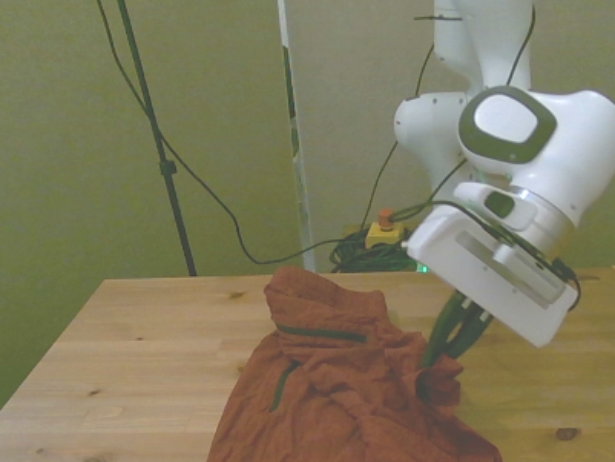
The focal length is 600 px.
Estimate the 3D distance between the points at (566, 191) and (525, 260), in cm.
8.1
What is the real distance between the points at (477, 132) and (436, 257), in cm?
14.5
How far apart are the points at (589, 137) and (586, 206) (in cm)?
7.0
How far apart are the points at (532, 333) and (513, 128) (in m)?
0.223
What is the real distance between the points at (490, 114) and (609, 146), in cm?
12.7
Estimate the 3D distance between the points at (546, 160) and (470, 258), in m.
0.128
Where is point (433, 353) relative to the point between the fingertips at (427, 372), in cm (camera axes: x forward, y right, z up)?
-1.5, 0.5, 2.1
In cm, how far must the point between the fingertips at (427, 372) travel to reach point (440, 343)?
4.0
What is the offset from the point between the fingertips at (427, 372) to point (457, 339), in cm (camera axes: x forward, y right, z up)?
-1.3, 3.2, 3.6
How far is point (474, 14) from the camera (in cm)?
73.7
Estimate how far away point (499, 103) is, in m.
0.640
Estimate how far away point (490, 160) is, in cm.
65.2
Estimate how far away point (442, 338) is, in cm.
65.4
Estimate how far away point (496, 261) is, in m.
0.642
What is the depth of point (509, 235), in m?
0.636
